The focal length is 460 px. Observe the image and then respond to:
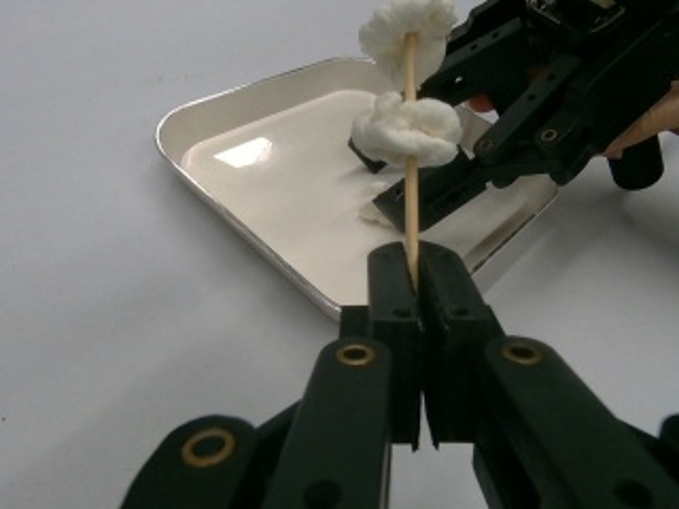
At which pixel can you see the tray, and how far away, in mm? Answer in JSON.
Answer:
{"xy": [230, 96], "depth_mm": 231}

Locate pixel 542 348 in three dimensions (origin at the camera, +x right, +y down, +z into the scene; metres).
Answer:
(0.030, 0.014, 0.067)

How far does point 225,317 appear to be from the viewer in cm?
16.7

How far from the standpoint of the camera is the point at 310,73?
0.262 m

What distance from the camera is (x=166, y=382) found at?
0.148m

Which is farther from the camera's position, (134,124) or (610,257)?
(134,124)

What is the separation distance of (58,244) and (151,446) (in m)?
0.091

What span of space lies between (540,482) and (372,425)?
0.020 meters

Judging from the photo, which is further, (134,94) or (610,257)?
(134,94)

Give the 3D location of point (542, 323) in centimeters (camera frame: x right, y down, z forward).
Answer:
(8.2, 2.8, 18.2)

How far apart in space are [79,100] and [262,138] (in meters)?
0.097

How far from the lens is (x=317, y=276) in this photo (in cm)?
18.2

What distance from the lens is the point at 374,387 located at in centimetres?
6.2

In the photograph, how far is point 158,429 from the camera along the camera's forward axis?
0.453 ft

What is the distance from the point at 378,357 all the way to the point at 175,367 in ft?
0.341

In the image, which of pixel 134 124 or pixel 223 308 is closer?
pixel 223 308

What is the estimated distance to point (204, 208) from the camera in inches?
7.94

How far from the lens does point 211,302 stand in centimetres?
17.0

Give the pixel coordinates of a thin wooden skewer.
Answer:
(410, 200)
